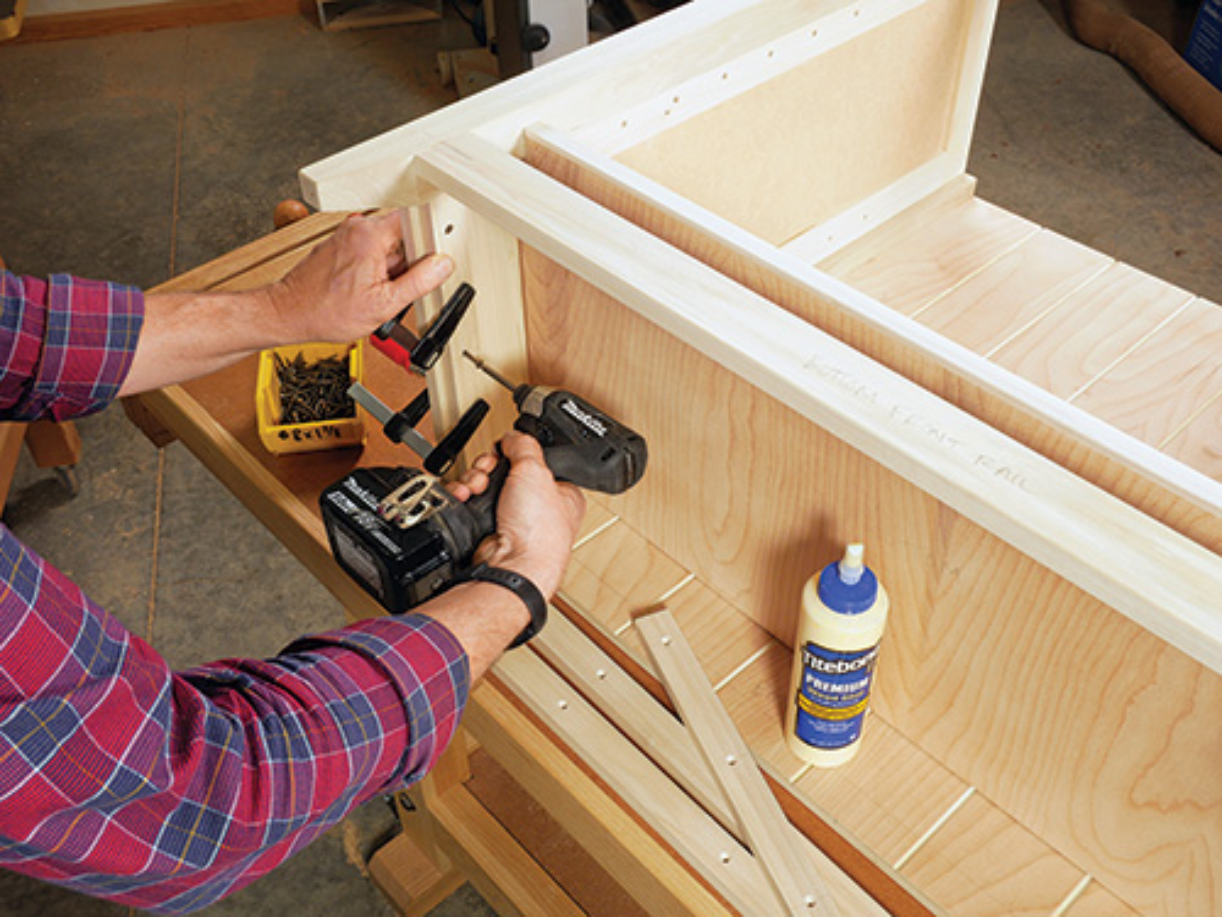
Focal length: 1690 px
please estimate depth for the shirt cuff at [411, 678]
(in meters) 1.26 m.
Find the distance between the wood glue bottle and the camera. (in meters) 1.28 m.
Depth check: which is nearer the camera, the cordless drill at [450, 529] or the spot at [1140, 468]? The spot at [1140, 468].
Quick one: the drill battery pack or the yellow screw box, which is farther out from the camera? The yellow screw box.
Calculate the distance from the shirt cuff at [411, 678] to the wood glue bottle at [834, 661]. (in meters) 0.32 m.
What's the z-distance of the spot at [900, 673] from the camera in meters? 1.37 m.
